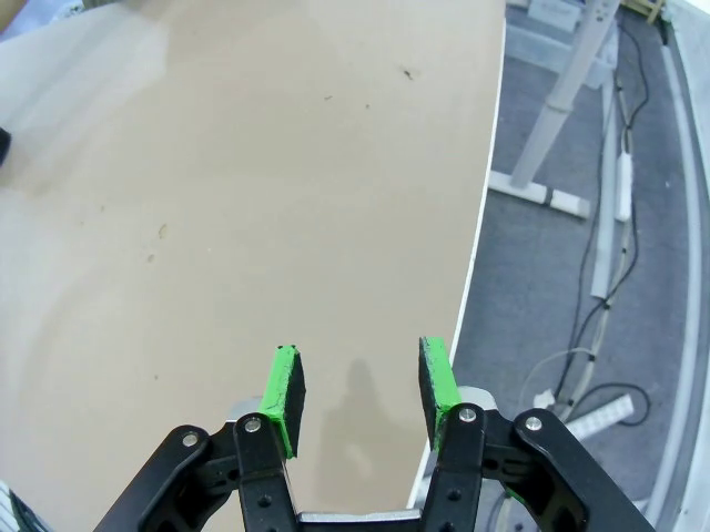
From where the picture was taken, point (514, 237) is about 114.1cm away.
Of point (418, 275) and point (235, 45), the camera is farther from point (235, 45).
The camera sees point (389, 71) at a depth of 29.6cm.
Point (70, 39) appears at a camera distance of 39.8cm.
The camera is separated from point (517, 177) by 107.7cm.
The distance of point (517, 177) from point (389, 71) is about 90.3cm.
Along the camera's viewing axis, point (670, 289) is 102.4cm out.
